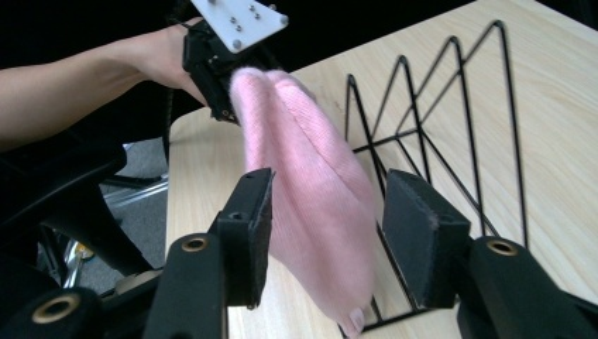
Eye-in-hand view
> Please report the distance between the lens and pixel (381, 143). Measure in inches. Reply in plain English.
Its depth is about 14.4 inches.
> From the camera's viewpoint, is pixel (340, 103) closer in than pixel (136, 103)?
Yes.
> Pixel (62, 68) is how far from the camera (inches)? Reply in plain English.
It's about 13.4 inches away.
> Give me the range from the camera to pixel (349, 245). Measure in inches. Reply in plain English.
I'd say 7.1 inches.
> Guess how far pixel (342, 125) is from the lens. Measure in inches. Reply in plain English.
It's 15.8 inches away.
> I need to know if pixel (301, 33) is closer than 80 inches to the camera.
Yes.
> What's the straight distance from pixel (301, 33) over to pixel (342, 125) (inches)? Reply in plain English.
About 34.0 inches apart.
